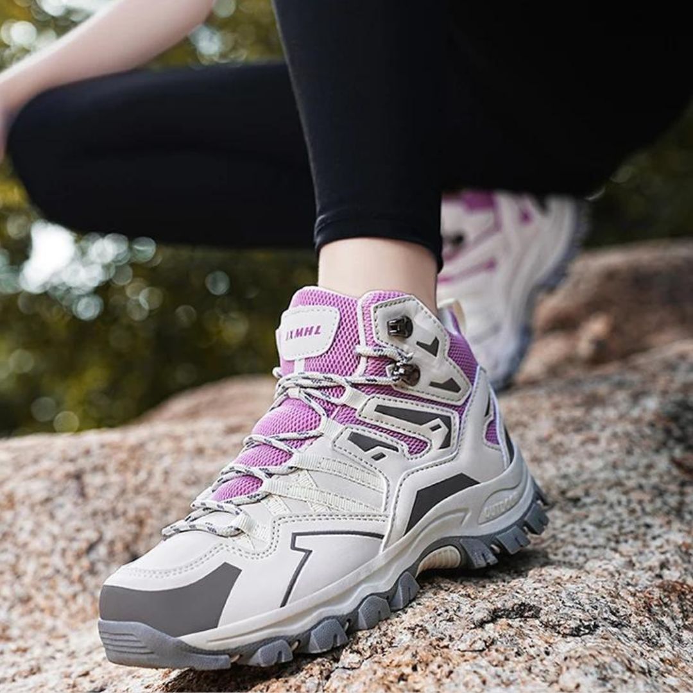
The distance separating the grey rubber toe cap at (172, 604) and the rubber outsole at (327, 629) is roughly 7 cm.
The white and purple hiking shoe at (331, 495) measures 12 cm across.
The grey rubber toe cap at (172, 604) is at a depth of 62 cm.
